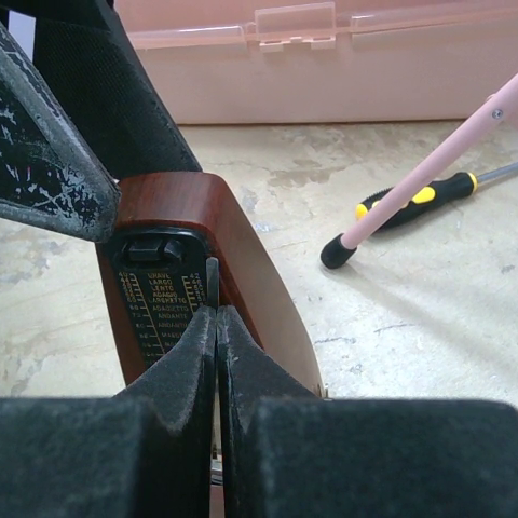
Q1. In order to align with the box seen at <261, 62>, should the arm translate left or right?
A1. right

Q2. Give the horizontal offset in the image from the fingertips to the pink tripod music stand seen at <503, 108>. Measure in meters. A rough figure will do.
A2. 0.15 right

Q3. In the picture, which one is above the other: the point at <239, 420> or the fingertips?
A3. the fingertips

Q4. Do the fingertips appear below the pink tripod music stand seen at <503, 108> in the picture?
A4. yes

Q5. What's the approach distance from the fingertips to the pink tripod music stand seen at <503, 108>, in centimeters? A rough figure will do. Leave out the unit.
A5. 14

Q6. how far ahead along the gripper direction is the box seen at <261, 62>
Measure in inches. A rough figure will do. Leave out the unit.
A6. 13

